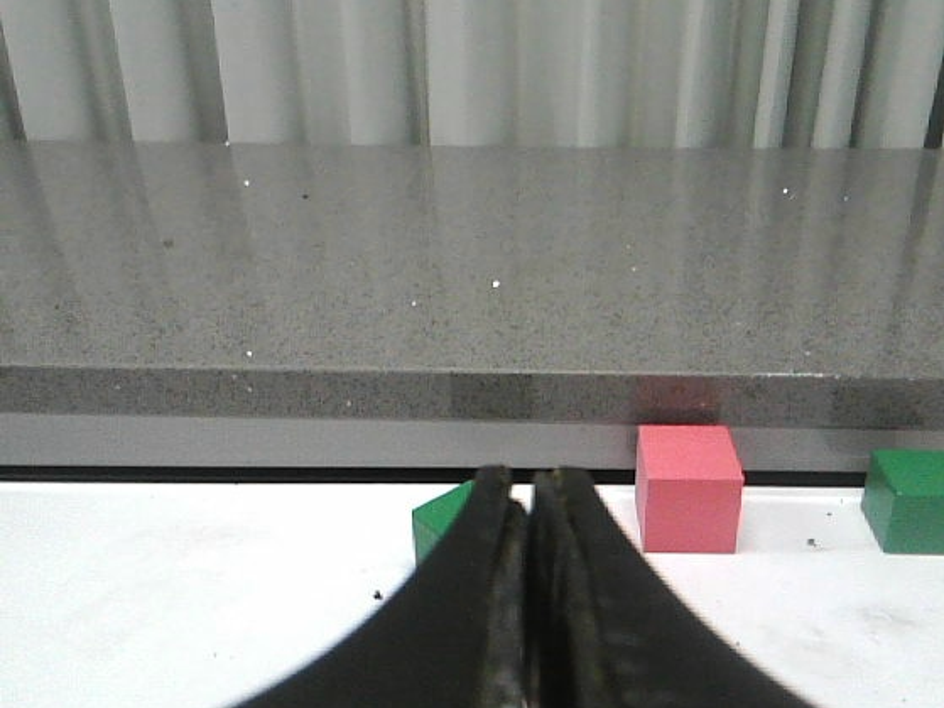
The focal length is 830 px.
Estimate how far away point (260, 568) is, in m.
0.526
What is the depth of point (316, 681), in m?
0.065
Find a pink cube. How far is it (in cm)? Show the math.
Pixel: (688, 487)
Endpoints: (689, 424), (689, 551)
Size in the image = 551 - 424 = 127 px
Real size ~ 8.2 cm
Distance from the camera = focal length * real size / size in the image = 830 * 8.2 / 127 = 53.6 cm
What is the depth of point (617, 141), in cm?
116.0
